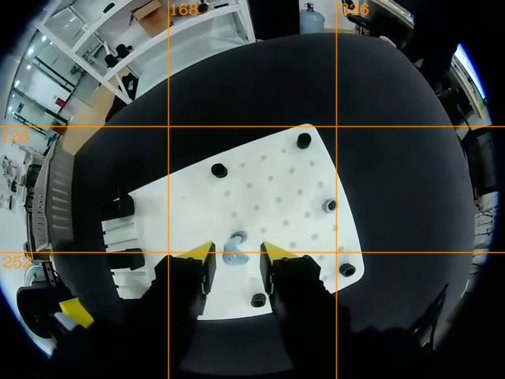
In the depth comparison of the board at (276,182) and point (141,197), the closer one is the board at (276,182).
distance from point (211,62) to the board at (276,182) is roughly 21 cm
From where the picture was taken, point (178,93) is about 20 cm away.
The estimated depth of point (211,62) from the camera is 21 cm.
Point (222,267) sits 14 cm from the camera.
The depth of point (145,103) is 21 cm.
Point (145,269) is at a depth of 15 cm.
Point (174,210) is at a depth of 16 cm.
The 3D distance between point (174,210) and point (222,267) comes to 7 cm.
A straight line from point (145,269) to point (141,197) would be 8 cm long.
